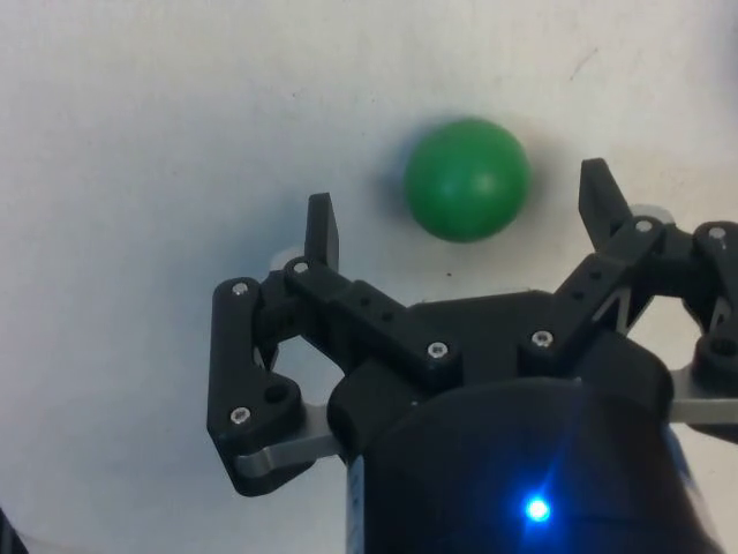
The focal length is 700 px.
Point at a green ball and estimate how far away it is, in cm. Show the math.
Position in the image: (467, 178)
Opposite edges: (404, 198), (528, 161)
Span in pixels = √((528 − 404)² + (198 − 161)²) = 129 px
True span ≈ 4.4 cm
Depth = focal length × true span / span in pixels = 700 × 4.4 / 129 = 23.9 cm
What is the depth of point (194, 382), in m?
0.352
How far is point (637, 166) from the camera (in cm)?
27.0
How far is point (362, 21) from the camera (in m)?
0.236
